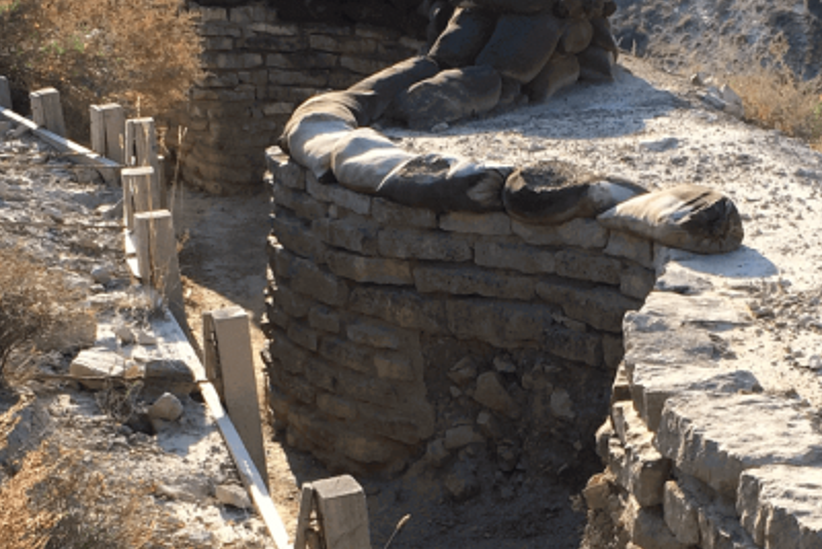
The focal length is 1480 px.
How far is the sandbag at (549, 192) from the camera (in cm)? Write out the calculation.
Edges: (506, 179), (597, 179)
Real size ≈ 36.3 cm
Size in the image = 597 - 506 = 91 px
Distance from the camera = focal length * real size / size in the image = 1480 * 36.3 / 91 = 590.4 cm
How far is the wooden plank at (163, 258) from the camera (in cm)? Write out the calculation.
Edges: (161, 209), (178, 320)
Real size ≈ 42.9 cm
Size in the image = sqrt((178 - 161)^2 + (320 - 209)^2) = 112 px
Distance from the camera = focal length * real size / size in the image = 1480 * 42.9 / 112 = 566.9 cm
